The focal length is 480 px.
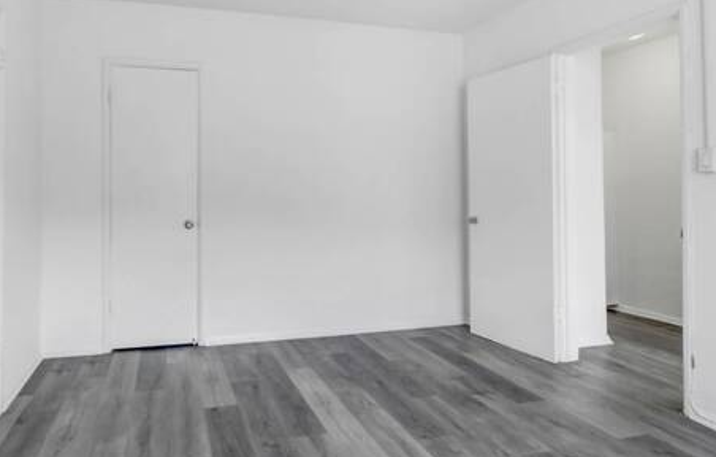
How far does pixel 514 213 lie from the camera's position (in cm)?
372

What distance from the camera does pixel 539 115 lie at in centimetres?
346

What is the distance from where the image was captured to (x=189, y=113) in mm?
3419

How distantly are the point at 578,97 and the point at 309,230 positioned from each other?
225 cm

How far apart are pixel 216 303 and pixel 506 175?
2.41 metres

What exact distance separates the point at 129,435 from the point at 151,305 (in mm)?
1336

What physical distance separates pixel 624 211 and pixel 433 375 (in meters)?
3.05

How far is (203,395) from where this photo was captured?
2708 millimetres

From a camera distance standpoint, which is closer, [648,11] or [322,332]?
[648,11]

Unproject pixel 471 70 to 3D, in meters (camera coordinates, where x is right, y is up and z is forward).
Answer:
(0.97, 1.39, 4.26)

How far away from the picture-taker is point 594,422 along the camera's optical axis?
262 centimetres

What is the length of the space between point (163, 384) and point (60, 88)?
216cm

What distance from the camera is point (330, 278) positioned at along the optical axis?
3939 mm

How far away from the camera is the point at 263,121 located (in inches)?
143

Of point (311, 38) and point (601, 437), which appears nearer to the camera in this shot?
point (601, 437)

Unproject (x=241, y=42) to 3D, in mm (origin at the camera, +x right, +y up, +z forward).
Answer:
(-910, 1449, 3533)

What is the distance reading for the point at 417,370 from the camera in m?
3.26

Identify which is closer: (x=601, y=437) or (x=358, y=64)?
(x=601, y=437)

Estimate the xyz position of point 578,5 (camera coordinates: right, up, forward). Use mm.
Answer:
(1412, 1453, 3219)

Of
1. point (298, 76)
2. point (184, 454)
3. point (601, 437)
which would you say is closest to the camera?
point (184, 454)

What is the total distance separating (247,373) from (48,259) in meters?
1.63

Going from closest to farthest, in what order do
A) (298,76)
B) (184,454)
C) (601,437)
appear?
1. (184,454)
2. (601,437)
3. (298,76)

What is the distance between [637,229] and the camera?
4979mm
